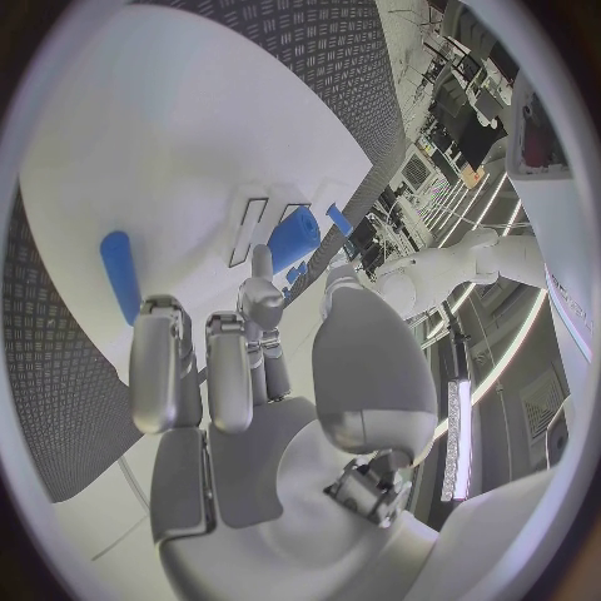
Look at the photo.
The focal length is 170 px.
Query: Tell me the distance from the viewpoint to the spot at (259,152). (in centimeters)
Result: 8.9 centimetres
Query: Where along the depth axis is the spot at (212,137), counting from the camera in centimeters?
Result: 6.1 centimetres
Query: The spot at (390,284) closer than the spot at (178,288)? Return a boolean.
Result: False
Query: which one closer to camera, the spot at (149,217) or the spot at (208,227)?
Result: The spot at (149,217)
